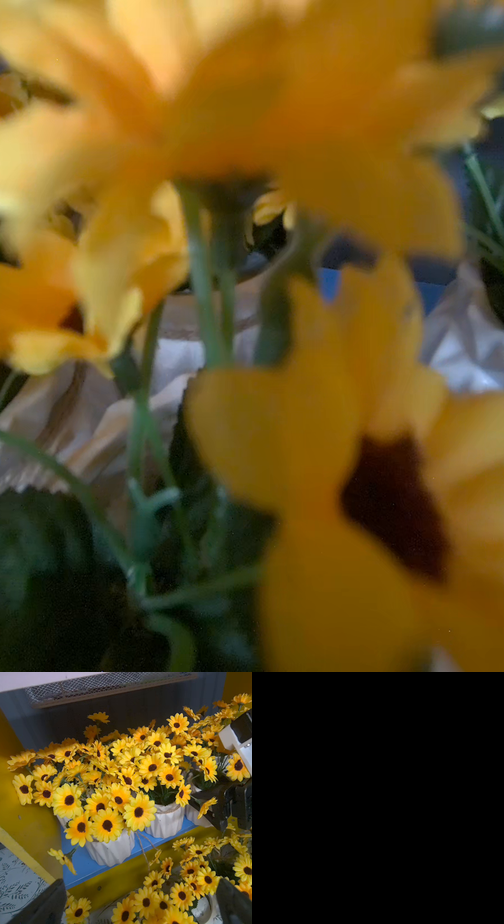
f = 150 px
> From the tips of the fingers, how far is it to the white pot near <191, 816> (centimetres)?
23.7 cm
